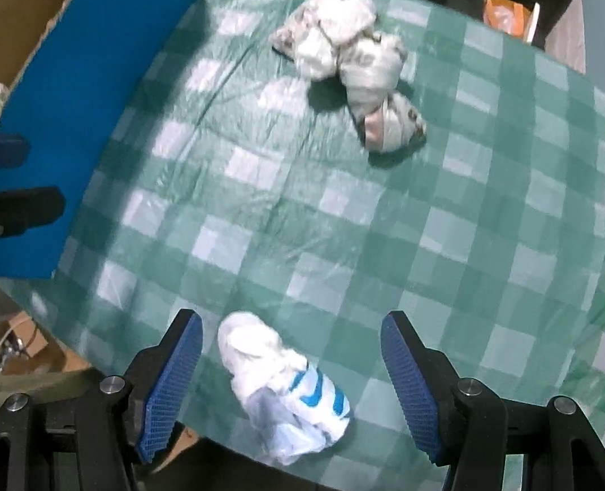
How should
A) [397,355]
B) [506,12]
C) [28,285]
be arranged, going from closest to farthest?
1. [397,355]
2. [28,285]
3. [506,12]

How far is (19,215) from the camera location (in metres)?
0.104

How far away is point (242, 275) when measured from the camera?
0.227m

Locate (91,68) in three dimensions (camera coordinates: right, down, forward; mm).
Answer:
(-151, -126, 193)

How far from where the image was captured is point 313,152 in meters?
0.232

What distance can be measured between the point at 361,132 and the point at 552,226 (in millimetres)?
159

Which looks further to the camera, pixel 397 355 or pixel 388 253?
pixel 388 253

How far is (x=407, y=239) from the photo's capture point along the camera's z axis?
0.721ft

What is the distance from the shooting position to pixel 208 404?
217mm

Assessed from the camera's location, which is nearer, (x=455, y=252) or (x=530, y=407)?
(x=530, y=407)

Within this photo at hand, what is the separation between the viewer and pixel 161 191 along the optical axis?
23.9 centimetres

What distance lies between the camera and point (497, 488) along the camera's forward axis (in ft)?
0.150

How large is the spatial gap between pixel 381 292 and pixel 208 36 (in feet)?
0.816

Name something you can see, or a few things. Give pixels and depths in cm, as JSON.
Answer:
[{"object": "green checked table", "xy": [503, 226], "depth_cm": 21.4}, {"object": "blue box", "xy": [103, 91], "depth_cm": 21.8}]

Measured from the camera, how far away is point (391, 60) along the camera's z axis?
0.630ft

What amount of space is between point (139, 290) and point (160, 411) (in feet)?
0.582

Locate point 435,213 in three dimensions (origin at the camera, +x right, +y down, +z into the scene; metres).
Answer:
(0.089, -0.021, 0.220)

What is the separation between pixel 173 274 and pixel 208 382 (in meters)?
0.078
